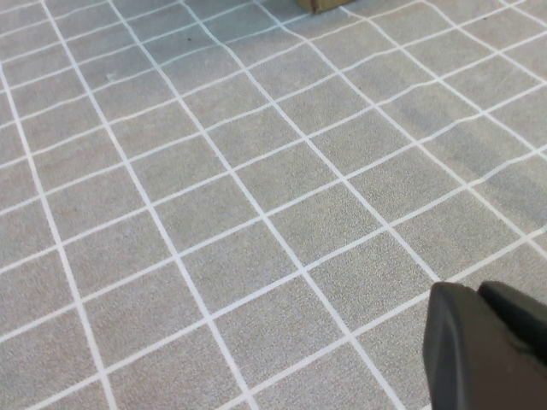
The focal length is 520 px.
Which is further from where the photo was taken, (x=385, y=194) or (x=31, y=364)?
(x=385, y=194)

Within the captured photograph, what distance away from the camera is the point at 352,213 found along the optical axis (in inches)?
10.26

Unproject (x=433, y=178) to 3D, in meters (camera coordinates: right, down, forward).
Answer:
(0.085, -0.020, 0.271)

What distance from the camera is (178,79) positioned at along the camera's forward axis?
34.7 centimetres

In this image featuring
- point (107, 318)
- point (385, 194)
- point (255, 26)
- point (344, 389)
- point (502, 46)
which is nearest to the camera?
point (344, 389)

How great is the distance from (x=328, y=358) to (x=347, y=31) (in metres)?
0.244

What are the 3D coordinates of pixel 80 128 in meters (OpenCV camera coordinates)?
(-0.118, -0.055, 0.323)

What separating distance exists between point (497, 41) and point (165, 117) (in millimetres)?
221

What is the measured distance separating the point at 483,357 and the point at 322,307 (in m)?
0.151

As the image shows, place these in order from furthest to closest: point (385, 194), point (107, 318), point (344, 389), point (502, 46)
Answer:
point (502, 46)
point (385, 194)
point (107, 318)
point (344, 389)

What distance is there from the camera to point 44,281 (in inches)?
9.90

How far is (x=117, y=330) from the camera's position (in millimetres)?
231

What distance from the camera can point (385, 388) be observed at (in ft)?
0.667

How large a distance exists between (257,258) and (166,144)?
0.102 metres

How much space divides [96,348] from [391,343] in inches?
4.96

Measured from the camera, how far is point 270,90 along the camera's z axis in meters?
0.330

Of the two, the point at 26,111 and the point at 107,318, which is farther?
the point at 26,111

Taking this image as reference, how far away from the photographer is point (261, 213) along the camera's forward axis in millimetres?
266

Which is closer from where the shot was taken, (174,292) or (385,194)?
(174,292)

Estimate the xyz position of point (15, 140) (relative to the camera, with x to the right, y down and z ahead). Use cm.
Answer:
(-15.7, -4.7, 32.2)

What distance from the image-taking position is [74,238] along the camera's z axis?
0.267 meters

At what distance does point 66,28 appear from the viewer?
1.325ft

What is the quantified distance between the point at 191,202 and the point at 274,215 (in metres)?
0.046
